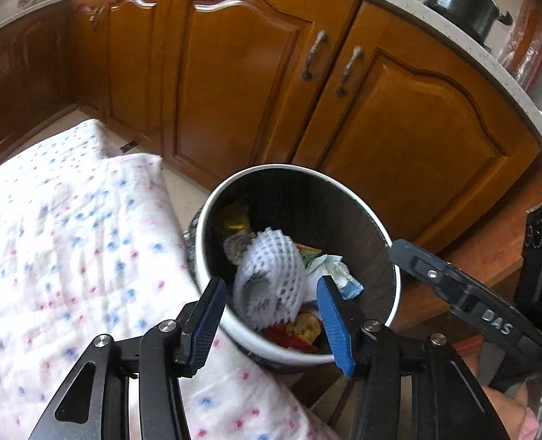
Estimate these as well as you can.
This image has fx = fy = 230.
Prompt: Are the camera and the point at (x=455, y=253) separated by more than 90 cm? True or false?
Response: false

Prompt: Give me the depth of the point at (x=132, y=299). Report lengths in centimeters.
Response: 15 cm

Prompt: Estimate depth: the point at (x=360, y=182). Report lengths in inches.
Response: 20 in

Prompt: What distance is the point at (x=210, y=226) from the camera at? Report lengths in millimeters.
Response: 186 mm

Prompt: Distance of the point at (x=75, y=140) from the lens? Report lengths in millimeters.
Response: 300 mm

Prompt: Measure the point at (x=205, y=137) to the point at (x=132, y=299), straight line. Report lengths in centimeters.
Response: 58 cm

